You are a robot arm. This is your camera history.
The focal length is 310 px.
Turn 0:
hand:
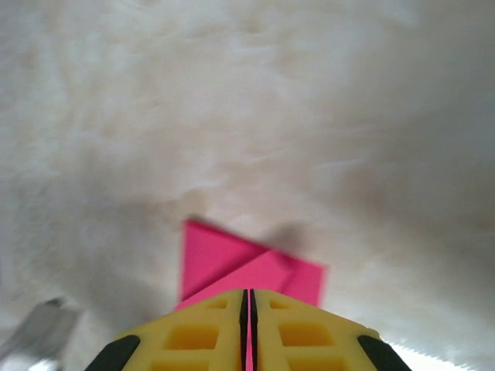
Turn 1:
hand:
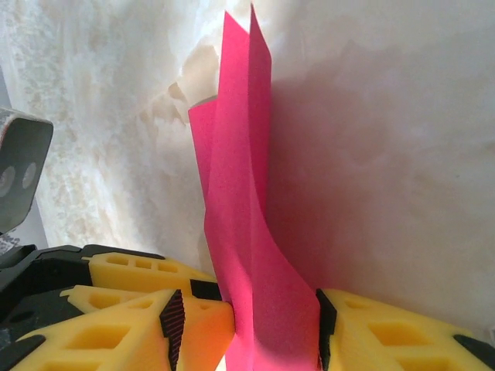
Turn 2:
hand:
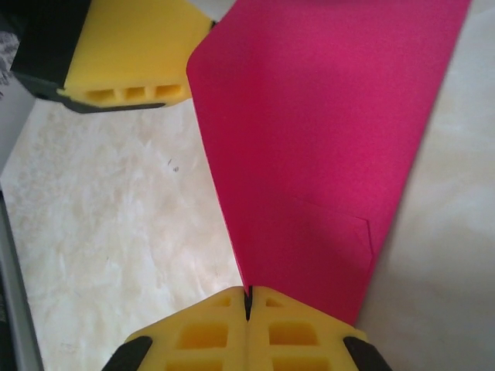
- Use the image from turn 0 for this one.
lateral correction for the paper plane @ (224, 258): Left.
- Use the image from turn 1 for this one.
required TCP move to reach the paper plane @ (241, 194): Left by 0.1 inches, up by 0.9 inches and forward by 1.1 inches.
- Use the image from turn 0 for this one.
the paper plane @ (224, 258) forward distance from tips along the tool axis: 2.6 inches.
